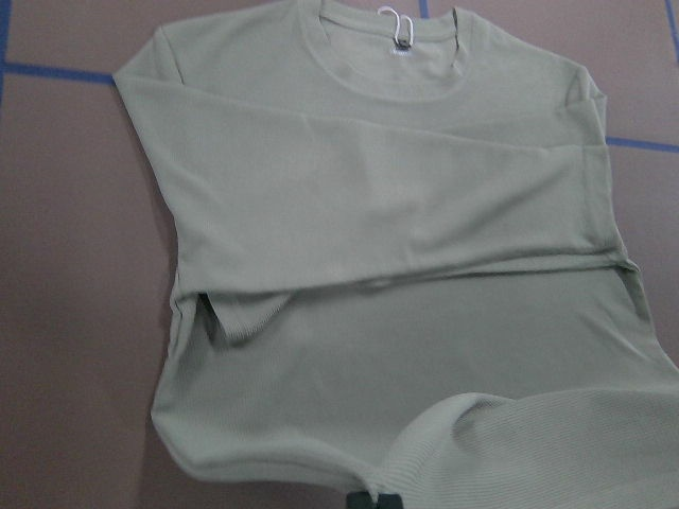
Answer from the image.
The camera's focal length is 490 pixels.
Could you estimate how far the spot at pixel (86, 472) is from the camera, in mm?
360
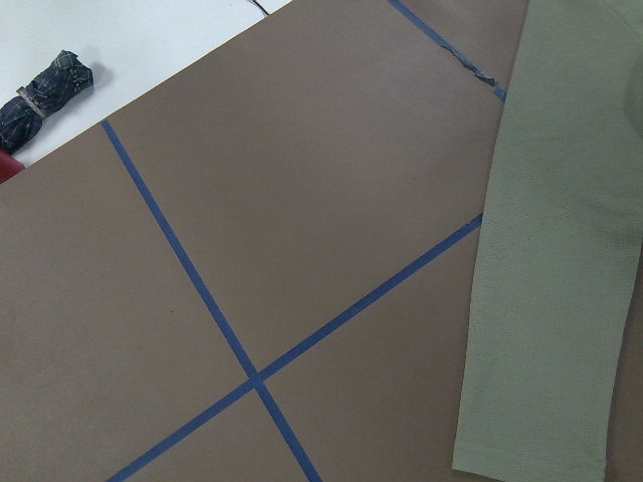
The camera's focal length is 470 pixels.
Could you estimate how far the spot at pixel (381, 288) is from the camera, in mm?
471
